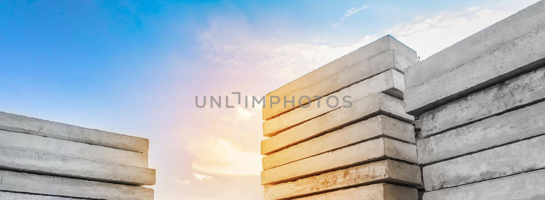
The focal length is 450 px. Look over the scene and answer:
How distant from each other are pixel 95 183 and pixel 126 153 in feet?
1.84

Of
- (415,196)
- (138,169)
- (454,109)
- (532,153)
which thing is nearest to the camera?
(532,153)

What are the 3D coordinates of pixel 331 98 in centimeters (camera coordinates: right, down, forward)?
(62, -2, 473)

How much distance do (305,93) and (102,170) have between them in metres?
2.72

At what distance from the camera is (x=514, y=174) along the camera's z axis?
299 centimetres

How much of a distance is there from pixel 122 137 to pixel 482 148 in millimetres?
4470

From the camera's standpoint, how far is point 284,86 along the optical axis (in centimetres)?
550

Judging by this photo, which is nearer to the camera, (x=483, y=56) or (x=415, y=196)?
(x=483, y=56)

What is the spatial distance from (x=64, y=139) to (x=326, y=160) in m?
3.27

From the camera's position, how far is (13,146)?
5.05 m

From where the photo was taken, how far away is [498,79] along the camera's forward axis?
315cm

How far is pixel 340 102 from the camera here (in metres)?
4.60

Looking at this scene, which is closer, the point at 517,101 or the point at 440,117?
the point at 517,101

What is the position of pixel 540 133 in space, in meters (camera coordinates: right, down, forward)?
(1.73, 0.22, 2.89)

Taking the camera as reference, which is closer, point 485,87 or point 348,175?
point 485,87

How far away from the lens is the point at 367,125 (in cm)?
421

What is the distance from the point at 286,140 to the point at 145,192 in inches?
83.0

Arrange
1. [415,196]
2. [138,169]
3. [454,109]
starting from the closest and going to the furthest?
1. [454,109]
2. [415,196]
3. [138,169]

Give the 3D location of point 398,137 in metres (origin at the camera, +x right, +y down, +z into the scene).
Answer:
(1.18, 0.35, 4.19)

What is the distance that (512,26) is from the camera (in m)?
3.20

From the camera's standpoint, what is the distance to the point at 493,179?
308 centimetres

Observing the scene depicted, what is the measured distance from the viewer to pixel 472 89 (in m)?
3.32

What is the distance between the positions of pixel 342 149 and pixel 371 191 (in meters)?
0.55
